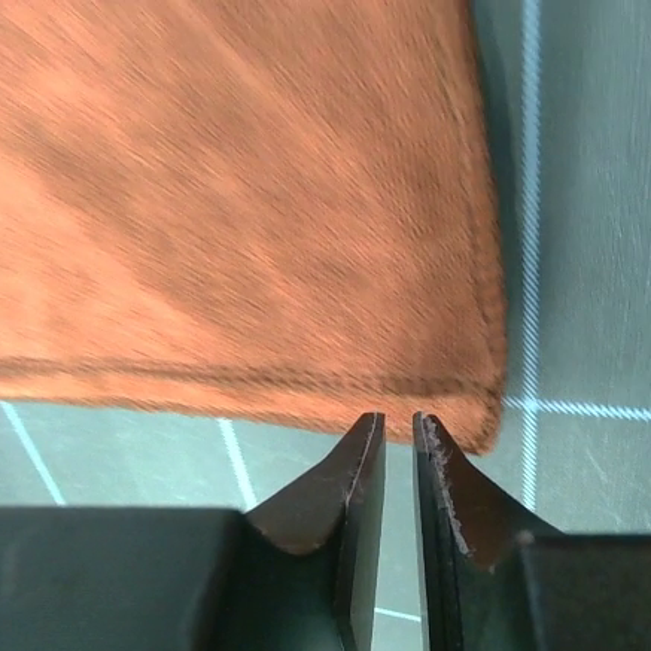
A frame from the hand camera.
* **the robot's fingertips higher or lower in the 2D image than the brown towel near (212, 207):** Lower.
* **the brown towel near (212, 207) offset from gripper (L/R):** 4.9 centimetres to the left.
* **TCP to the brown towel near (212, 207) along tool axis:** 4.6 centimetres.
